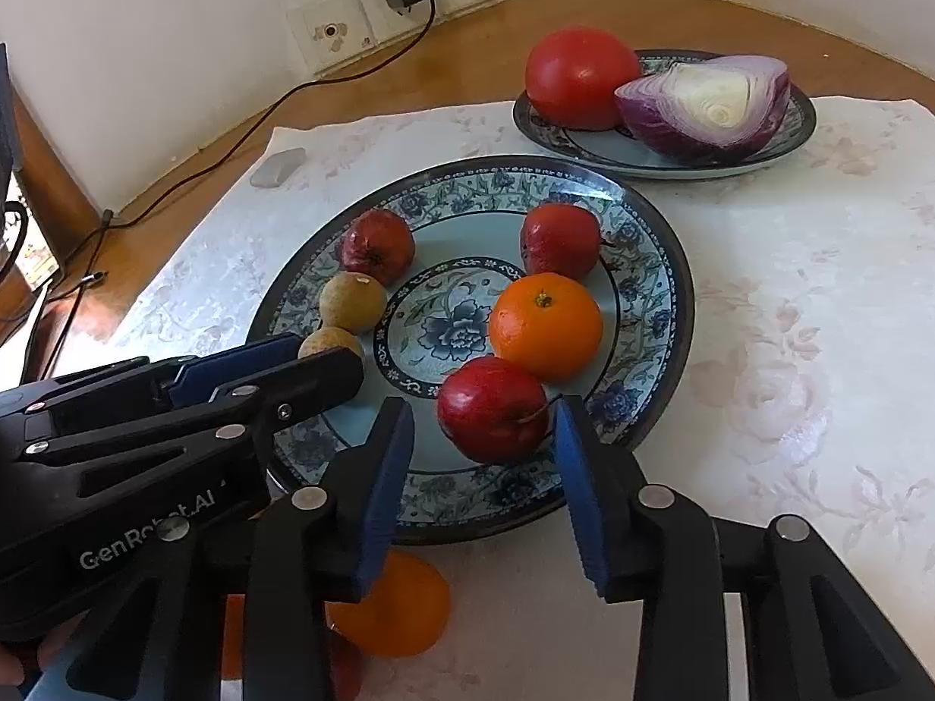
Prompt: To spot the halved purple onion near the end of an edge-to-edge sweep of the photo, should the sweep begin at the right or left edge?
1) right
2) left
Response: 2

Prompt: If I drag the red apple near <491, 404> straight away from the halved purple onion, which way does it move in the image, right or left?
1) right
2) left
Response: 2

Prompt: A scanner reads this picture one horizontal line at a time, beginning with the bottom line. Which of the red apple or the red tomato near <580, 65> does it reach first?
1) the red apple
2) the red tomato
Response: 1

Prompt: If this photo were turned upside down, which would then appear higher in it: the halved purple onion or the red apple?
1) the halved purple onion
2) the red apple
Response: 2

